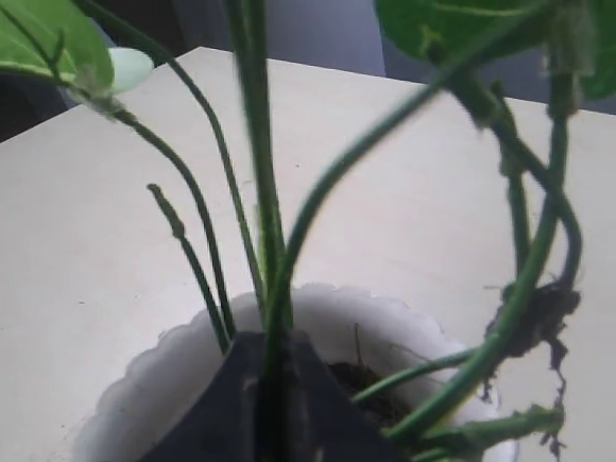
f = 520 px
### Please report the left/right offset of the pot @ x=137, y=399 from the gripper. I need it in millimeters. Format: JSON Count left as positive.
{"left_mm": 42}

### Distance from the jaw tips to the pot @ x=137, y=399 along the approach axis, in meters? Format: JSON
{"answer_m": 0.033}

